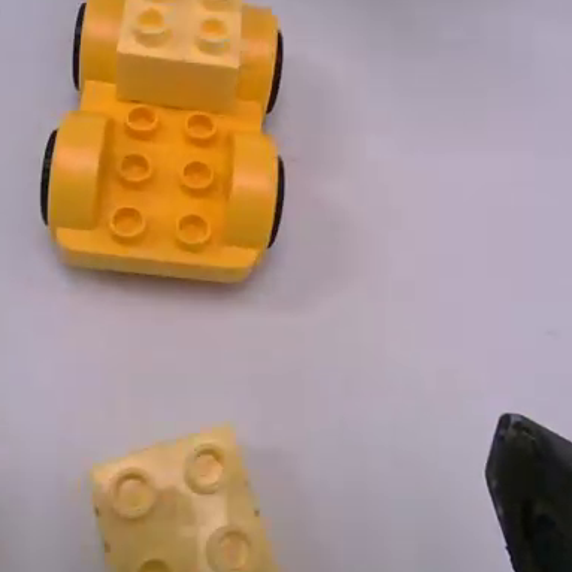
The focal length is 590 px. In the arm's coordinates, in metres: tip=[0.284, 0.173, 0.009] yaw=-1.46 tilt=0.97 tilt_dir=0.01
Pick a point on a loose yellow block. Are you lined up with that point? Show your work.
Loose yellow block: at (182, 515)
Spot straight below the gripper: (187, 475)
Offset right in the image ≈ -0.001 m
Offset up in the image ≈ -0.008 m
Image right, in the arm's axes = (cos(yaw), sin(yaw)) = (cos(-1.46), sin(-1.46)) = (0.111, -0.994)
Image up, in the arm's axes = (-sin(yaw), cos(yaw)) = (0.994, 0.111)
Move = offset right × image right + offset up × image up = -0.001 × (0.111, -0.994) + (-0.008) × (0.994, 0.111) = (-0.008, 0.000) m
Goal = tip + move = (0.284, 0.173) + (-0.008, 0.000) = (0.276, 0.173) m
Distance to move = √((-0.008)² + 0.000²) = 0.008 m
Lined up (within 0.02 m)? 0.008 < 0.02, so yes
